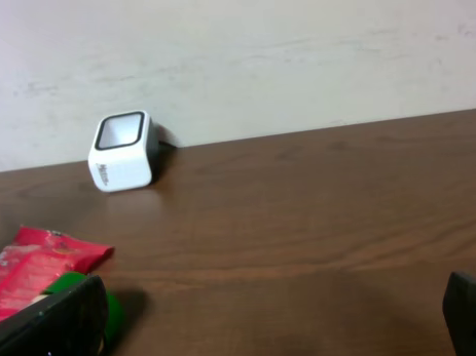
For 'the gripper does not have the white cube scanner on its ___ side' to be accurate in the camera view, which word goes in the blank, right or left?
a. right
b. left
a. right
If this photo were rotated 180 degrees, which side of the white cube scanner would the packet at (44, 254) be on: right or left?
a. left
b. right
b. right
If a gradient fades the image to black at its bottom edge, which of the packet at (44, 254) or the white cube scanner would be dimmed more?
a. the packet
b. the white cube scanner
a. the packet
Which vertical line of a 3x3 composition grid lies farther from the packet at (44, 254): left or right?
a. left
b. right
b. right
